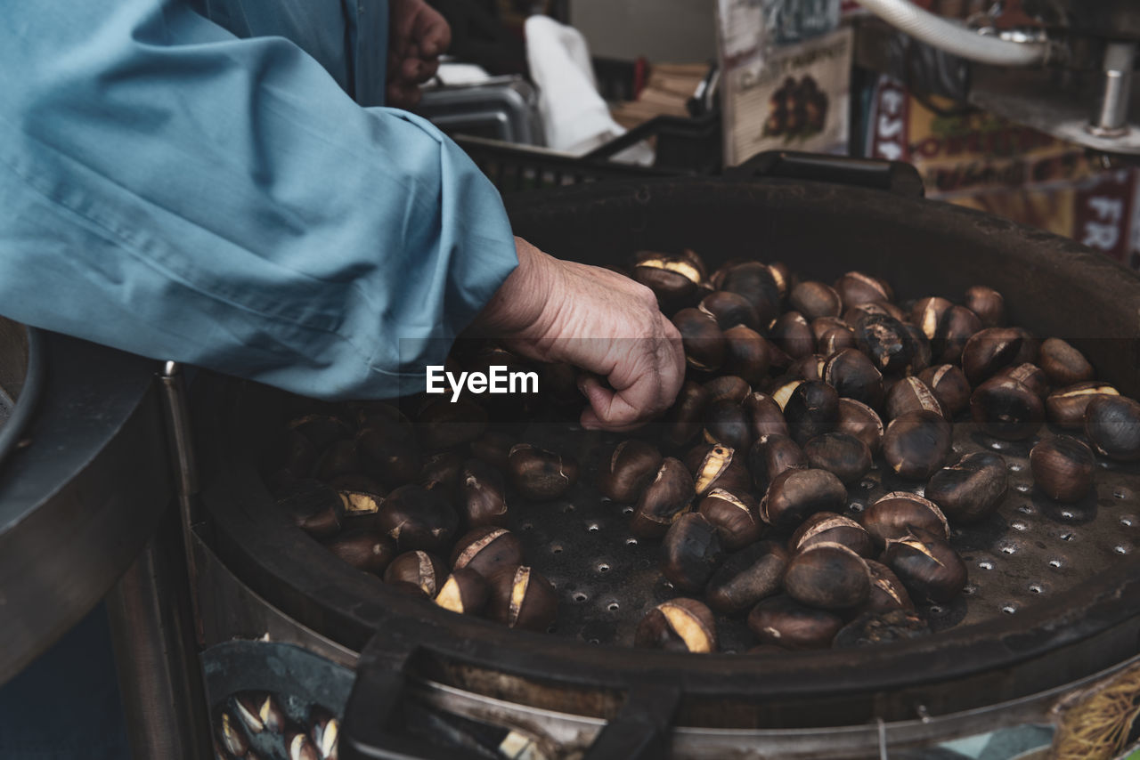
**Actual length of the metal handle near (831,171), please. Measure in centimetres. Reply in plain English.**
Roughly 11cm at its longest.

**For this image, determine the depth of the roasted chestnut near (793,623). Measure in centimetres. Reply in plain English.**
It's 59cm away.

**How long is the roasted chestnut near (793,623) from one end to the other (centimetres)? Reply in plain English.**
It measures roughly 3cm.

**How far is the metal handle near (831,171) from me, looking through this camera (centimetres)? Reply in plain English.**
I'd say 87cm.

